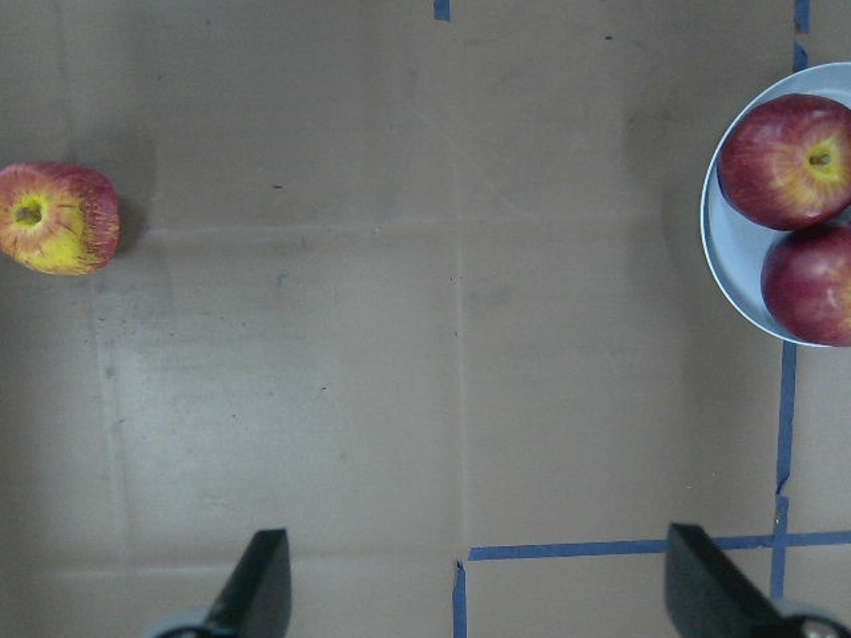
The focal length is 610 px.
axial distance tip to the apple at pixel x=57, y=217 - 20.2cm
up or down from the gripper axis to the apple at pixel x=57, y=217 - up
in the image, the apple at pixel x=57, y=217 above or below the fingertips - above
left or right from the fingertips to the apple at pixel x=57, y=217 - left
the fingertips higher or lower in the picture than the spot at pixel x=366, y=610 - higher
